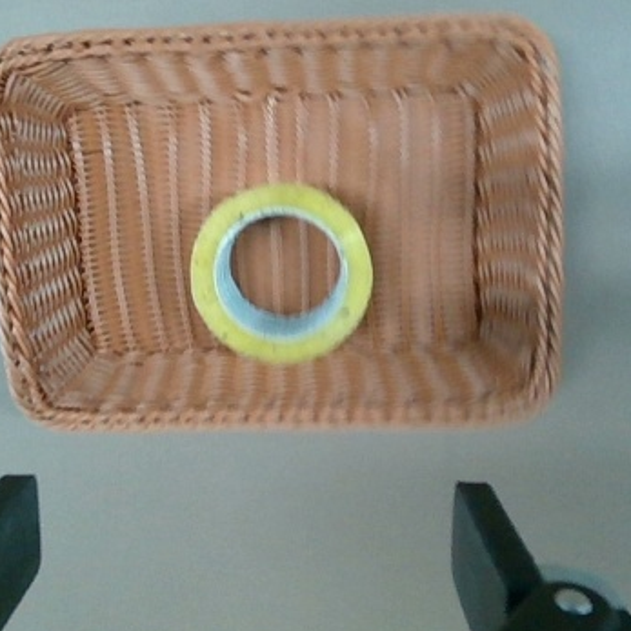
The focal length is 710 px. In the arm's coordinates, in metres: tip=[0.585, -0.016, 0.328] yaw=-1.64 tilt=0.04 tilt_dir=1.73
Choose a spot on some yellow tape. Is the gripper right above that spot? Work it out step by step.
Yellow tape: at (268, 337)
Spot straight below the gripper: (297, 298)
Error right in the picture ≈ -0.017 m
Error up in the picture ≈ -0.016 m
Picture right, in the arm's axes = (cos(yaw), sin(yaw)) = (cos(-1.64), sin(-1.64)) = (-0.069, -0.998)
Picture up, in the arm's axes = (-sin(yaw), cos(yaw)) = (0.998, -0.069)
Move = error right * picture right + error up * picture up = -0.017 * (-0.069, -0.998) + (-0.016) * (0.998, -0.069) = (-0.015, 0.018) m
New position = tip + move = (0.585, -0.016) + (-0.015, 0.018) = (0.570, 0.002) m
Distance to move = sqrt((-0.015)^2 + 0.018^2) = 0.023 m
Lined up (within 0.02 m)? 0.023 >= 0.02, so no
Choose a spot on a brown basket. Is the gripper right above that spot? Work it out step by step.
Brown basket: at (424, 119)
Spot straight below the gripper: (297, 298)
Error right in the picture ≈ 0.087 m
Error up in the picture ≈ 0.120 m
Picture right, in the arm's axes = (cos(yaw), sin(yaw)) = (cos(-1.64), sin(-1.64)) = (-0.069, -0.998)
Picture up, in the arm's axes = (-sin(yaw), cos(yaw)) = (0.998, -0.069)
Move = error right * picture right + error up * picture up = 0.087 * (-0.069, -0.998) + 0.120 * (0.998, -0.069) = (0.114, -0.095) m
New position = tip + move = (0.585, -0.016) + (0.114, -0.095) = (0.699, -0.111) m
Distance to move = sqrt(0.114^2 + (-0.095)^2) = 0.148 m
Lined up (within 0.02 m)? 0.148 >= 0.02, so no
